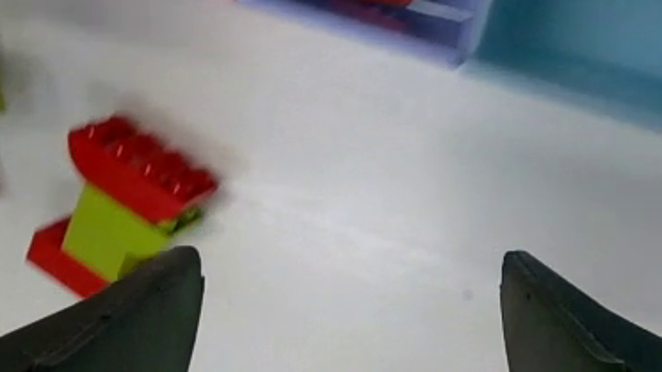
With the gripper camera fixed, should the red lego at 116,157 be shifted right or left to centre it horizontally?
right
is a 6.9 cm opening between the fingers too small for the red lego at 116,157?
nope
